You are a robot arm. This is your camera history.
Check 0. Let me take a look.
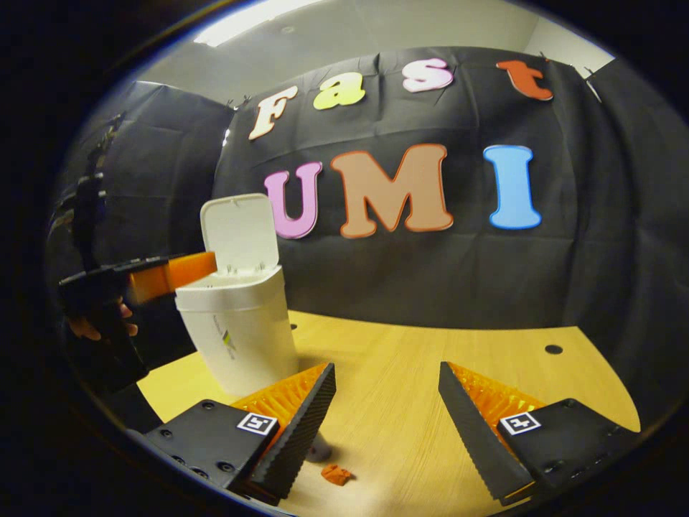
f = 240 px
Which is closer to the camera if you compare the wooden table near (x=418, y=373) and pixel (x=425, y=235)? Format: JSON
{"result": "wooden table near (x=418, y=373)"}

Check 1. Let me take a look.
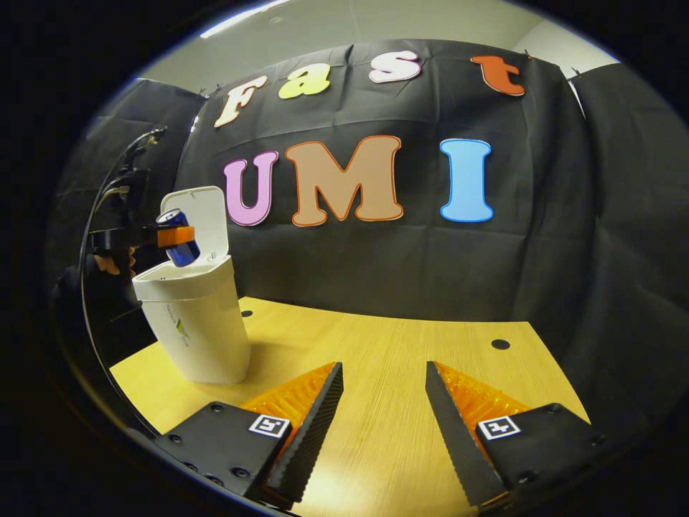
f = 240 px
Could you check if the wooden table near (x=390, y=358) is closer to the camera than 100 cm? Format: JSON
{"result": true}

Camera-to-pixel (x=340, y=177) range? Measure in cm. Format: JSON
{"result_cm": 65.7}

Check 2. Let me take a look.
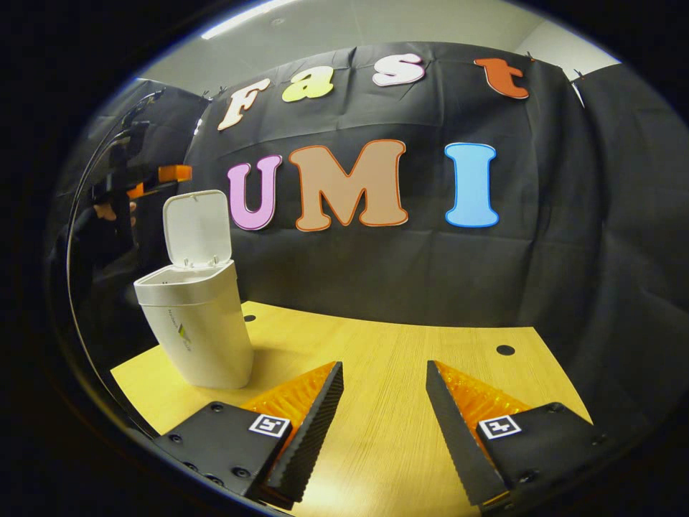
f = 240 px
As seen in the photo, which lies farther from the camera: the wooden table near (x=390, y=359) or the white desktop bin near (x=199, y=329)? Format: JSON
{"result": "wooden table"}

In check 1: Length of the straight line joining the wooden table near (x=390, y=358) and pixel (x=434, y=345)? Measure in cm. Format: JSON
{"result_cm": 12.9}

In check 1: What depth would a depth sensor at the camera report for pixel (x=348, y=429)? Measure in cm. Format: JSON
{"result_cm": 28.4}

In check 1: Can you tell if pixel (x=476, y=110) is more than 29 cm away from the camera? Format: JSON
{"result": true}

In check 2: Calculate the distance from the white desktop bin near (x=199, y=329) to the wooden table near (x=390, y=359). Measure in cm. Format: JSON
{"result_cm": 41.8}

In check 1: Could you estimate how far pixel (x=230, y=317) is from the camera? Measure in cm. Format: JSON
{"result_cm": 42.7}

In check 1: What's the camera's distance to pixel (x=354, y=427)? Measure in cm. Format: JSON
{"result_cm": 28.7}

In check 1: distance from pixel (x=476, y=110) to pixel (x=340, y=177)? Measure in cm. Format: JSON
{"result_cm": 46.5}

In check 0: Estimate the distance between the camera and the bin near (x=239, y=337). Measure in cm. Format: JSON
{"result_cm": 33.3}

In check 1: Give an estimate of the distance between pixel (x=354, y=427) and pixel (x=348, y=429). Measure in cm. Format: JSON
{"result_cm": 1.1}

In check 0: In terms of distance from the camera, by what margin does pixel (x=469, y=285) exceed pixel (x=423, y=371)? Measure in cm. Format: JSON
{"result_cm": 14.7}

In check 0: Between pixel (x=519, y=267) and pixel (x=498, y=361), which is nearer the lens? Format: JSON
{"result": "pixel (x=498, y=361)"}

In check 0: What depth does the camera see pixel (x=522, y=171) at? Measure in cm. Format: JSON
{"result_cm": 45.3}

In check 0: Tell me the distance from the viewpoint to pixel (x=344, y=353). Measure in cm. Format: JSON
{"result_cm": 56.2}

